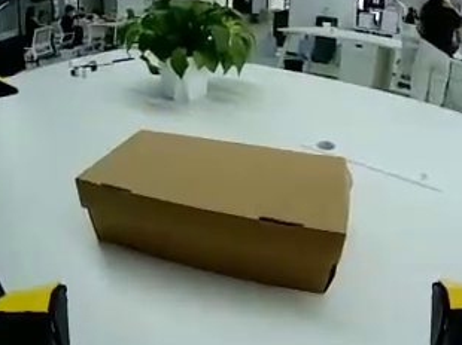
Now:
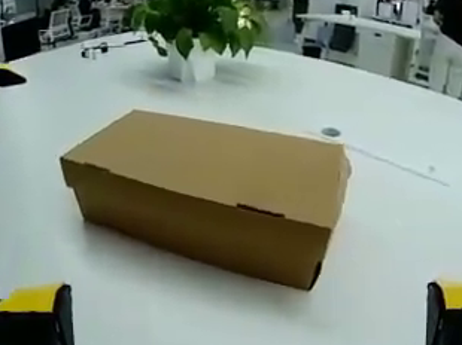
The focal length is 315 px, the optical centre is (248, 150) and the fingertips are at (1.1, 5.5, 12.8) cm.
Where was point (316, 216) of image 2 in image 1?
[331, 224]
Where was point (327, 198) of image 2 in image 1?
[337, 208]
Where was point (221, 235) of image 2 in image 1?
[233, 246]
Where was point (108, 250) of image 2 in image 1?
[123, 267]
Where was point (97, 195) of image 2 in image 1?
[112, 214]
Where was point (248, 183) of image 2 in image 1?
[259, 196]
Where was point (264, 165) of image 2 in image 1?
[275, 180]
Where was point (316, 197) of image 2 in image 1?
[326, 207]
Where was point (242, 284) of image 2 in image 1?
[254, 291]
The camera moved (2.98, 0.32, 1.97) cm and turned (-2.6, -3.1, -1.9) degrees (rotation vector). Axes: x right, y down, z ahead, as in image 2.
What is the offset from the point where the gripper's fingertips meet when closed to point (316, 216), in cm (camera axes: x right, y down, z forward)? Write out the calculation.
In image 1: (331, 224)
Lens distortion: small
With the camera's turn undone = (331, 224) rotated by (2.6, 3.1, 1.9) degrees = (346, 213)
Shift in x = 346 - 316 = 30 px
Pixels from centre = 346 - 248 = 98 px
Depth = (focal length * move right - pixels from centre * move ahead) / shift = (315 * 2.98 - 98 * 1.97) / 30 = (938.7 - 193.06) / 30 = 745.64 / 30 = 24.9 cm
Right of the camera: about 5.6 cm
Down from the camera: about 5.4 cm
From the fingertips = (right, down, depth) - fingertips = (5.6, 5.4, 24.9) - (1.1, 5.5, 12.8) = (4.5, -0.1, 12.1) cm
Between the fingers? no
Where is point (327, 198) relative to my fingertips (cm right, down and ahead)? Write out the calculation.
In image 1: (337, 208)
Lens distortion: too large to triangulate
Estimated depth: about 27.1 cm
Right of the camera = (x - centre x) * depth / focal length = (327 - 248) * 27.1 / 315 = 6.8 cm
Down from the camera = (y - centre y) * depth / focal length = (198 - 150) * 27.1 / 315 = 4.1 cm
From the fingertips = (right, down, depth) - fingertips = (6.8, 4.1, 27.1) - (1.1, 5.5, 12.8) = (5.7, -1.4, 14.3) cm
Between the fingers? no
